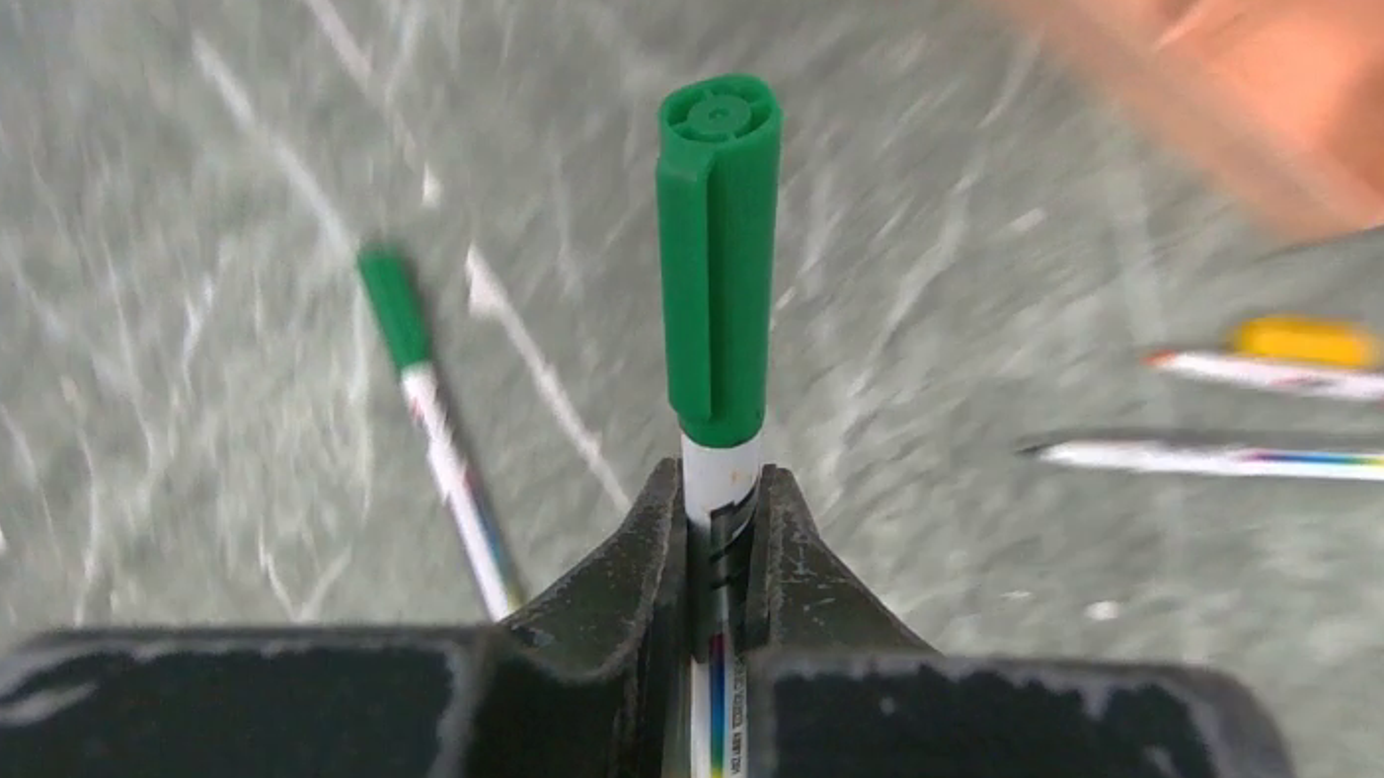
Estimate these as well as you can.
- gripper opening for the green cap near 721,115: 11 mm.
